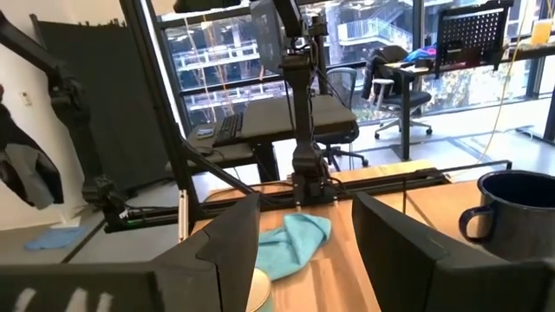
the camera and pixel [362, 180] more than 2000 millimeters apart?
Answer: No
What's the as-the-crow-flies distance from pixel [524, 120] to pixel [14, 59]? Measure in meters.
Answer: 5.472 meters
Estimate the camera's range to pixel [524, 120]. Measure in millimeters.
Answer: 3351 millimeters
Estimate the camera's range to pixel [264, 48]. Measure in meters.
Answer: 1.341 meters
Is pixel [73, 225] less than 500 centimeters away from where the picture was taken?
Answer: Yes
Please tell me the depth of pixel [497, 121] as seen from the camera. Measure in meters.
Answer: 3.456 meters
